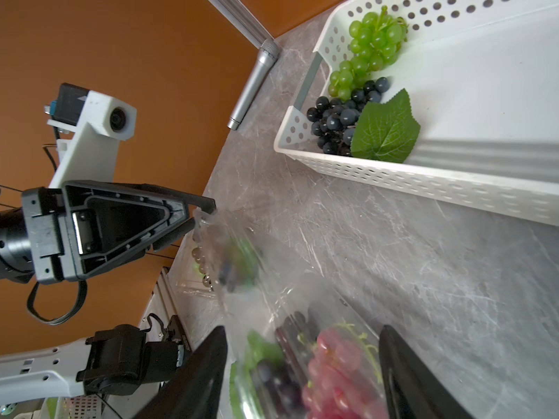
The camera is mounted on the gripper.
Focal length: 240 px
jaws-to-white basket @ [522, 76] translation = Right: 20.2 cm, up: 9.0 cm and forward: 18.2 cm
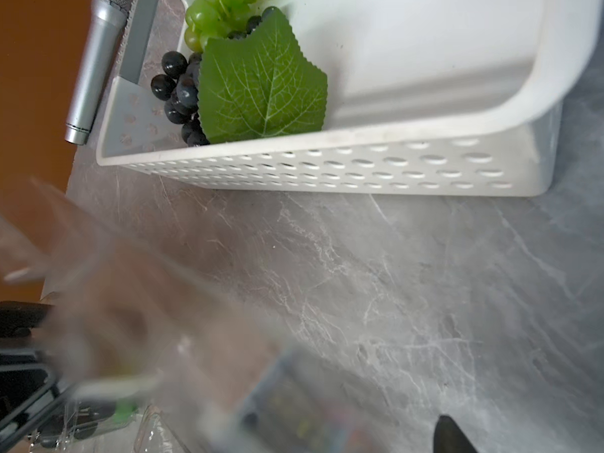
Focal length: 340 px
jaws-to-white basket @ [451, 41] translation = Right: 5.6 cm, up: 9.7 cm and forward: 14.9 cm
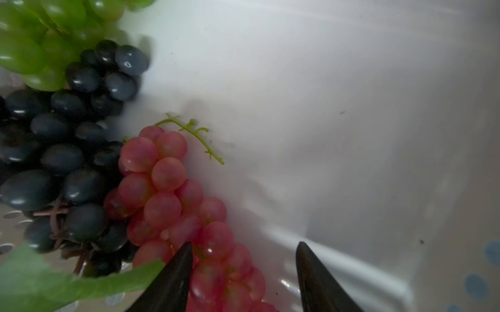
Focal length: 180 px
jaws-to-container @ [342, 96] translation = Right: 5.4 cm, up: 7.0 cm and forward: 3.8 cm
